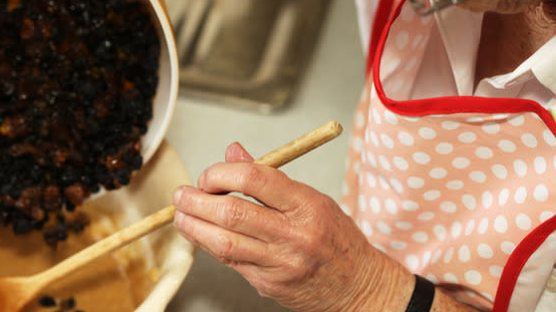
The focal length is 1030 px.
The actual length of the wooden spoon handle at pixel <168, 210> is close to 24.3 cm.
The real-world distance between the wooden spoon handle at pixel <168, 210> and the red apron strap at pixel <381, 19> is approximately 26.4 cm.
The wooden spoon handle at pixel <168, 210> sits 71.0 cm from the camera.
